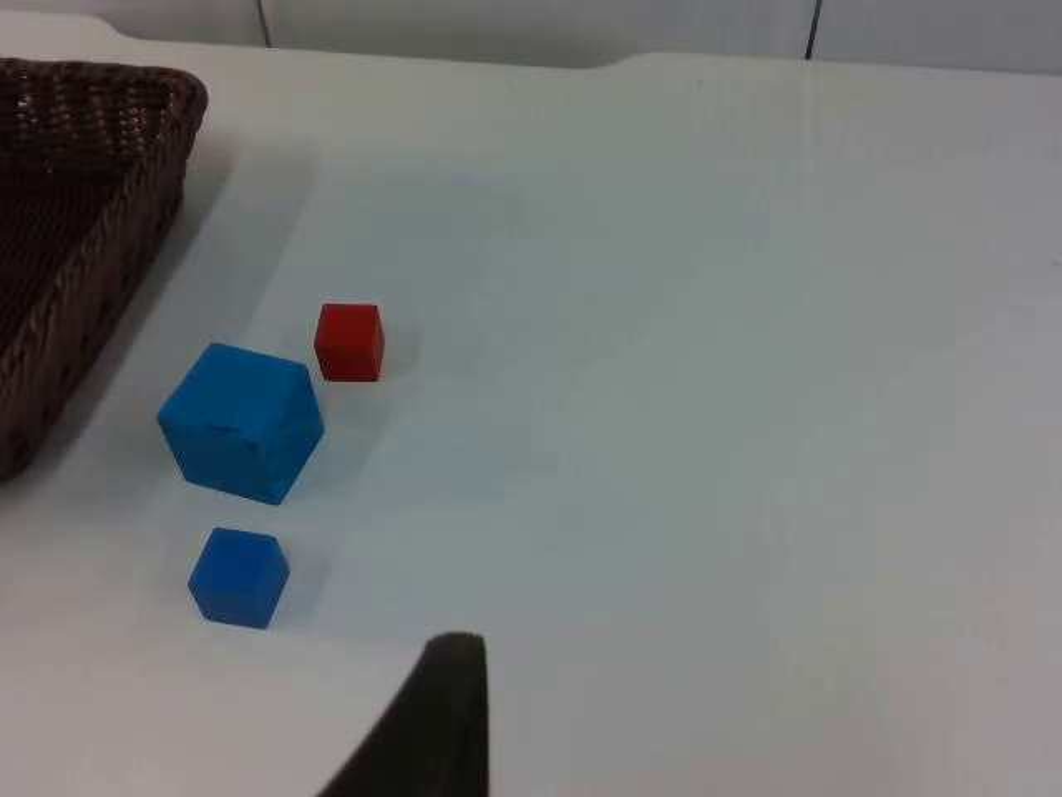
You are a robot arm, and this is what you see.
**Estimate how far from the lens the small blue block at <238, 575> is.**
Approximately 42.8 cm

**Estimate how far from the lens the red block at <350, 341> is.**
Approximately 52.0 cm

**Estimate how far from the lens the large blue block at <243, 424> is.**
Approximately 45.4 cm

**How about the red block at <350, 341>, does it exceed 1.6 cm across? Reply YES or NO.**
YES

